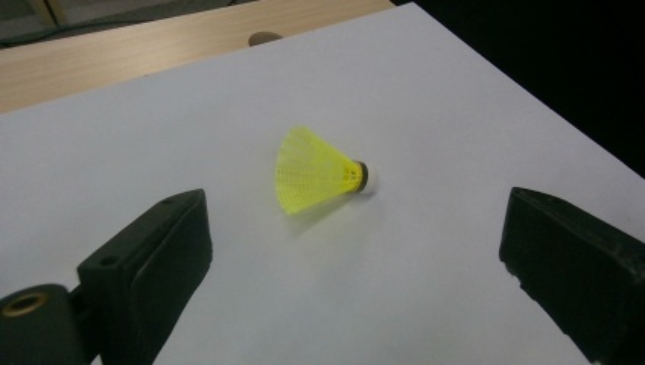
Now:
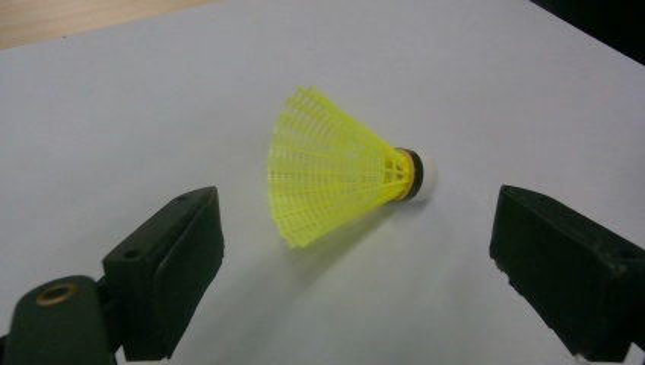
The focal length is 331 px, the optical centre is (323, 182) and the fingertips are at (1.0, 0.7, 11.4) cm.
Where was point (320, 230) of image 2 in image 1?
[304, 205]
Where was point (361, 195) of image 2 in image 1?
[330, 187]
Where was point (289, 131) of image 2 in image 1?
[290, 147]
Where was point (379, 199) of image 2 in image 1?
[340, 190]
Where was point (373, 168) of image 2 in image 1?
[338, 172]
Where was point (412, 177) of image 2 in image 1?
[360, 178]
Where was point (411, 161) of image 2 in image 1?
[361, 169]
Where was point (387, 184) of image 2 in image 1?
[345, 182]
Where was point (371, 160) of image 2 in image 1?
[337, 167]
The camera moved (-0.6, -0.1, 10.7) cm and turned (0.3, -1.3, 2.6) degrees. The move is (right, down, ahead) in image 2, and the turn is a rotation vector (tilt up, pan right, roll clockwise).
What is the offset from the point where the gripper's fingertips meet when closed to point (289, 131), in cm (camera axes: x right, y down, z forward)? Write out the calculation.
Match in image 1: (290, 147)
Lens distortion: small
Corrected for the turn = (290, 147) rotated by (-0.3, 1.3, -2.6) degrees = (296, 150)
Disparity in y = 150 - 131 = 19 px
Pixels from centre = 150 - 182 = -32 px
Depth = (focal length · move down - pixels from centre · move ahead) / disparity = (331 · (-0.1) - (-32) · 10.7) / 19 = (-33.1 - (-342.4)) / 19 = 309.3 / 19 = 16.3 cm
Right of the camera = (x - centre x) · depth / focal length = (289 - 323) · 16.3 / 331 = -1.7 cm
Down from the camera = (y - centre y) · depth / focal length = (131 - 182) · 16.3 / 331 = -2.5 cm
From the fingertips = (right, down, depth) - fingertips = (-1.7, -2.5, 16.3) - (1.0, 0.7, 11.4) = (-2.7, -3.2, 4.9) cm
Between the fingers? no
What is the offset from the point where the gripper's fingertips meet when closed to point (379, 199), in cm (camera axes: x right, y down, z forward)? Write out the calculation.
Match in image 1: (340, 190)
Lens distortion: small
Corrected for the turn = (340, 190) rotated by (-0.3, 1.3, -2.6) degrees = (348, 191)
Disparity in x = 348 - 379 = -31 px
Pixels from centre = 348 - 323 = 25 px
Depth = (focal length · move right - pixels from centre · move ahead) / disparity = (331 · (-0.6) - 25 · 10.7) / (-31) = (-198.6 - 267.5) / (-31) = -466.1 / (-31) = 15.0 cm
Right of the camera = (x - centre x) · depth / focal length = (379 - 323) · 15.0 / 331 = 2.5 cm
Down from the camera = (y - centre y) · depth / focal length = (199 - 182) · 15.0 / 331 = 0.8 cm
From the fingertips = (right, down, depth) - fingertips = (2.5, 0.8, 15.0) - (1.0, 0.7, 11.4) = (1.5, 0.1, 3.6) cm
Between the fingers? no
